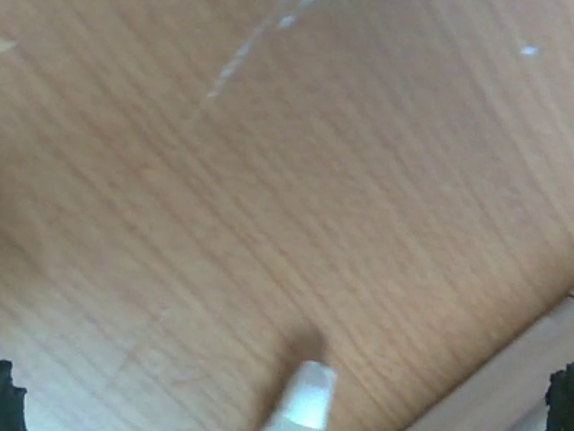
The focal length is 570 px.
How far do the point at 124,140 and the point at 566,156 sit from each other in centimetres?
13.1

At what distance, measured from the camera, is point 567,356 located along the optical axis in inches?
6.41

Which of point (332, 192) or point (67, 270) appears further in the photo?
point (332, 192)

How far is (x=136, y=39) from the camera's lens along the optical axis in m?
0.118

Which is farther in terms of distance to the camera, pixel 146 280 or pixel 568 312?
pixel 568 312

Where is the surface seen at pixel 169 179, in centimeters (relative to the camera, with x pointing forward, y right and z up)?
(12.7, -2.7, 0.8)

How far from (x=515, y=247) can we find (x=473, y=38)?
0.064m

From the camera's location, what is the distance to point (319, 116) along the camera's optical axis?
0.138m

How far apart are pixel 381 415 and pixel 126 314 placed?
0.264ft

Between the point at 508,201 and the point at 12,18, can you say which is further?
the point at 508,201

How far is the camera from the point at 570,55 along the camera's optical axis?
166mm

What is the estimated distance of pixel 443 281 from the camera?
16.3cm

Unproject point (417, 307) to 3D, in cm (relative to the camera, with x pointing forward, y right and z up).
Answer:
(16.1, 3.7, -2.6)

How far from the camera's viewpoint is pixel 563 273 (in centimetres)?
18.2

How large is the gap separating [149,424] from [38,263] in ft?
0.157

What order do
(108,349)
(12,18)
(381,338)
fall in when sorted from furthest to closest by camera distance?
(381,338) → (108,349) → (12,18)

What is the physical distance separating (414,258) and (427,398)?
44 millimetres

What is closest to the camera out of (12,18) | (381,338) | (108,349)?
(12,18)

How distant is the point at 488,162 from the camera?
0.162 metres

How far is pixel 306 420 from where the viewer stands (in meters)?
0.142

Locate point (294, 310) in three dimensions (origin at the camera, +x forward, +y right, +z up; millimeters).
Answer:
(146, 2, -24)

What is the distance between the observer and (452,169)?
0.515ft
